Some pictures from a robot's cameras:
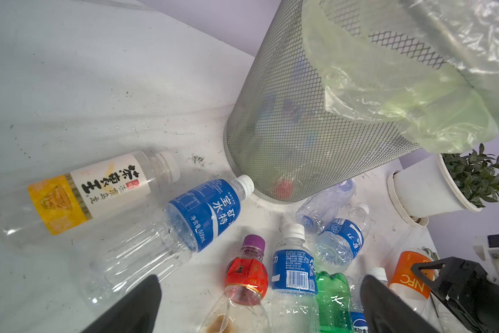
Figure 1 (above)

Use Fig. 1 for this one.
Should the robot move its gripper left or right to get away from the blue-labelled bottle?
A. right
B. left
A

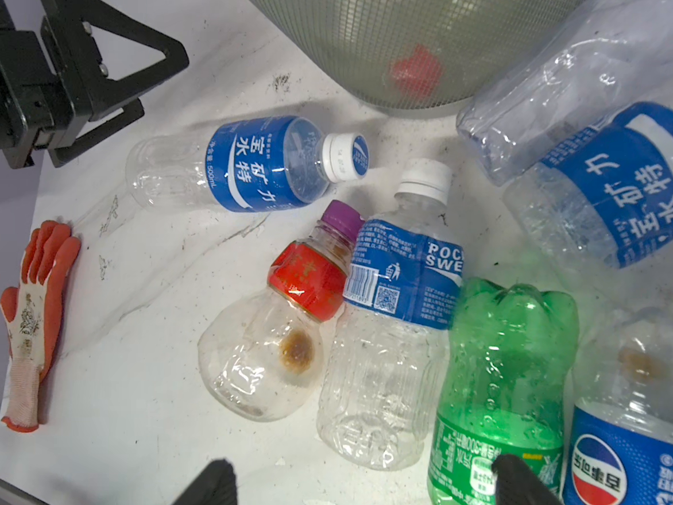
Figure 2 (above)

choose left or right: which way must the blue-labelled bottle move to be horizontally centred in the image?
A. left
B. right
A

